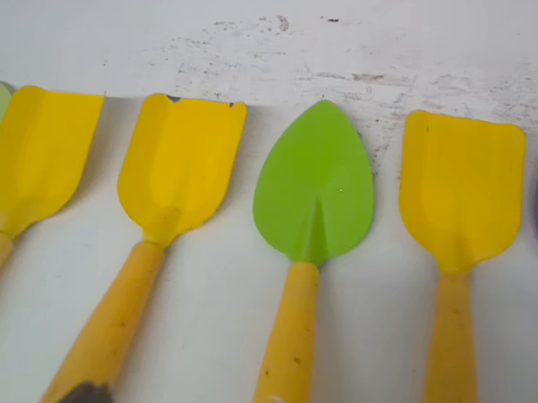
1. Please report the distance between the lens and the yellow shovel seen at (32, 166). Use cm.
~29.5 cm.
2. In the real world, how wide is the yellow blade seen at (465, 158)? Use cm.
~7.5 cm.
